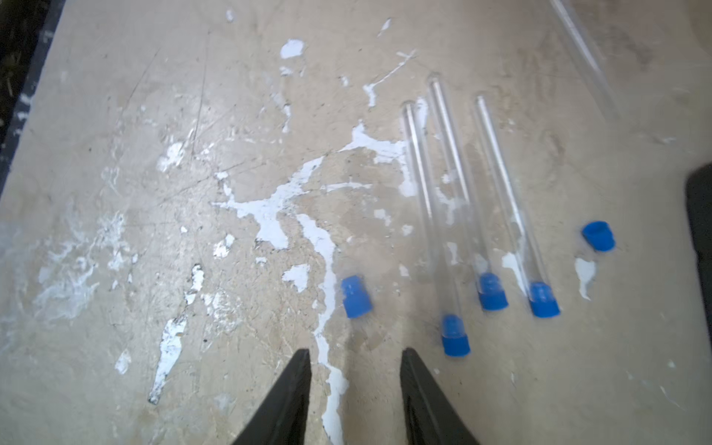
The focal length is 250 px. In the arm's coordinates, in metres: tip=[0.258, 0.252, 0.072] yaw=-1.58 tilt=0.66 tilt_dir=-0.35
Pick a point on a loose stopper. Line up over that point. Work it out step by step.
Loose stopper: at (356, 296)
Spot straight below the gripper: (330, 325)
Gap right in the picture ≈ 0.014 m
Gap up in the picture ≈ 0.017 m
Picture right, in the arm's axes = (cos(yaw), sin(yaw)) = (cos(-1.58), sin(-1.58)) = (-0.009, -1.000)
Picture up, in the arm's axes = (-sin(yaw), cos(yaw)) = (1.000, -0.009)
Move = gap right * picture right + gap up * picture up = 0.014 * (-0.009, -1.000) + 0.017 * (1.000, -0.009) = (0.017, -0.014) m
Target = tip + move = (0.258, 0.252) + (0.017, -0.014) = (0.275, 0.238) m
Distance to move = sqrt(0.017^2 + (-0.014)^2) = 0.022 m
Lined up to begin with (within 0.02 m)? 0.022 >= 0.02, so no
